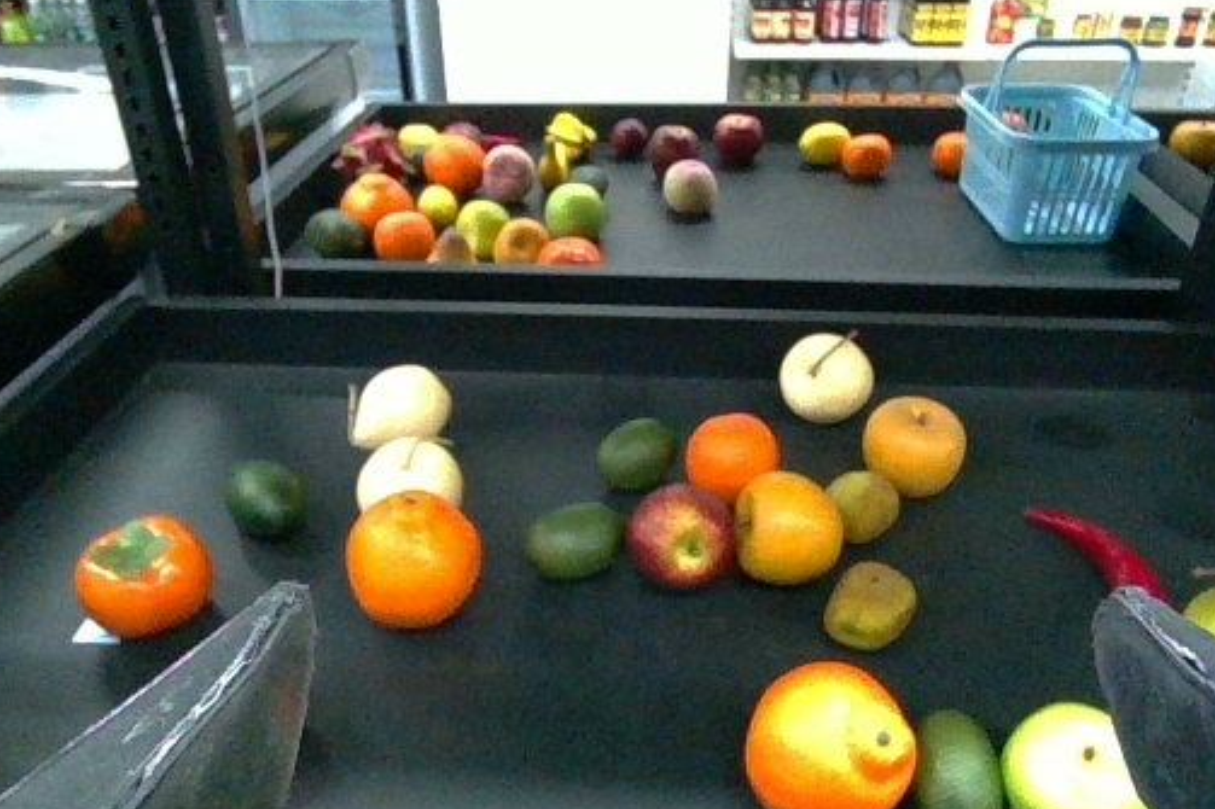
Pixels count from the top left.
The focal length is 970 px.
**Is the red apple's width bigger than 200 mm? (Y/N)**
N

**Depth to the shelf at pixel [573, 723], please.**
From the viewpoint of this photo, the shelf is 633 mm away.

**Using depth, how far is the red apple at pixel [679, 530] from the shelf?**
The 3D distance between the red apple and the shelf comes to 162 mm.

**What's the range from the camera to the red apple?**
The camera sees the red apple at a depth of 717 mm.

